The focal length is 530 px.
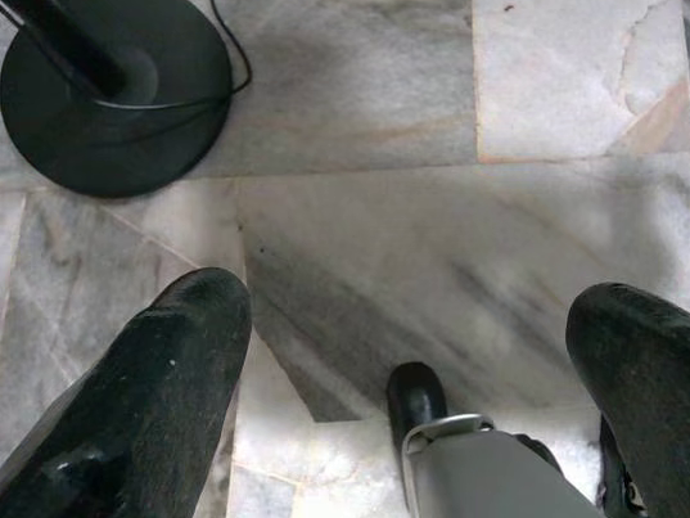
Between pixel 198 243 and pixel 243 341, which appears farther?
pixel 198 243

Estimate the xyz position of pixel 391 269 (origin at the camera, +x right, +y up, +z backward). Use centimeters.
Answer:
(5.9, -1.3, -66.1)

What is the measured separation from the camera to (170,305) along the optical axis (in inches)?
3.12

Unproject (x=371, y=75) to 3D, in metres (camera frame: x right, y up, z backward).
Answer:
(0.036, 0.243, -0.691)

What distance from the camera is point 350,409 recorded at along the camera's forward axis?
64.5 centimetres

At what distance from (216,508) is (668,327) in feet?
2.181

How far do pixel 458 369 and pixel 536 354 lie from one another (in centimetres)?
10.0

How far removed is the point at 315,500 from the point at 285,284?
26.2cm

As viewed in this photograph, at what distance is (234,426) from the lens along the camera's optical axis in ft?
2.129

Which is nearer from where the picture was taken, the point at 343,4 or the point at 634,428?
the point at 634,428

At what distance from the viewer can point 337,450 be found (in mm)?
639

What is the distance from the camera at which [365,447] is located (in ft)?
2.095

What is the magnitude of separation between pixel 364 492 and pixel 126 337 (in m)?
0.625

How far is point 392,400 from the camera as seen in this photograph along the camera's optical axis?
0.626 metres

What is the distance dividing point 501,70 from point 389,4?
175 mm

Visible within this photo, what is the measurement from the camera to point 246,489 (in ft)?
2.096

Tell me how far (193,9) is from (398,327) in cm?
48.9

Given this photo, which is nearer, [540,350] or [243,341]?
[243,341]

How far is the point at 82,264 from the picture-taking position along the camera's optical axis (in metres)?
0.685

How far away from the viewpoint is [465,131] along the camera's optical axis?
2.218ft

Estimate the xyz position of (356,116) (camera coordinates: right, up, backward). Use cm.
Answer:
(1.6, 18.6, -68.6)
